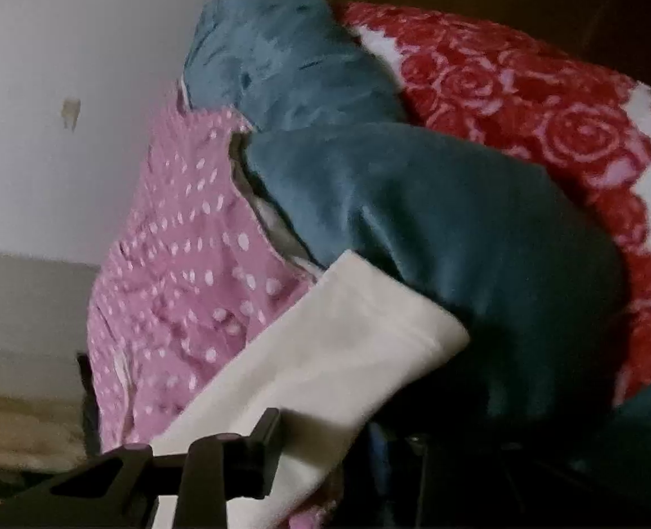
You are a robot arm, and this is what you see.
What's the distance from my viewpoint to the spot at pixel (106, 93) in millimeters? 1750 mm
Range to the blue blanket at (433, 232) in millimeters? 176 mm
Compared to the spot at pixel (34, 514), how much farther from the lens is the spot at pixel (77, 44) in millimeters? 1501 mm
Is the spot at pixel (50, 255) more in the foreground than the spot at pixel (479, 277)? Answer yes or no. no
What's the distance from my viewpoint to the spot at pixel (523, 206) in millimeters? 177 mm
